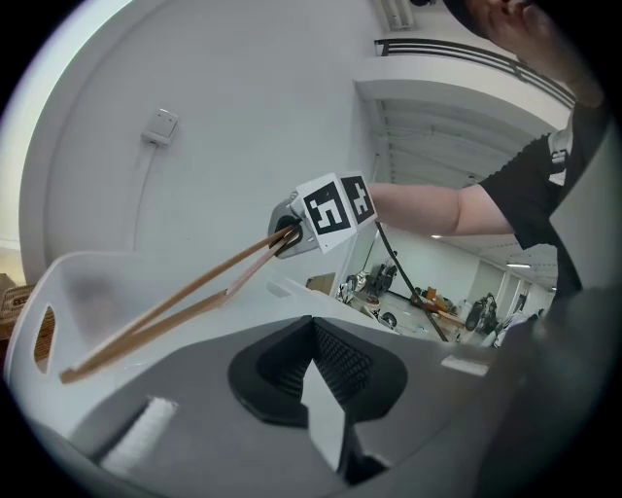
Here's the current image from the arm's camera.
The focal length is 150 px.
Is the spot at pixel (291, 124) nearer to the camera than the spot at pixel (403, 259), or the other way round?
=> the spot at pixel (291, 124)
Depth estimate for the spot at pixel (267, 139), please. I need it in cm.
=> 51.8 centimetres
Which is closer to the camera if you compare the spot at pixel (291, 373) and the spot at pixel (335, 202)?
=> the spot at pixel (291, 373)
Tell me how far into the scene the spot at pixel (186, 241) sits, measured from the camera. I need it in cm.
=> 39.3 centimetres
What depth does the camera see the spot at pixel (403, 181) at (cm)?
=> 253.8 centimetres
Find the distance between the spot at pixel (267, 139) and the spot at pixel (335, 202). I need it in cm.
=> 58.4 centimetres
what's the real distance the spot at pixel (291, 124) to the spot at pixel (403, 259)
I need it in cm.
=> 524.0 centimetres
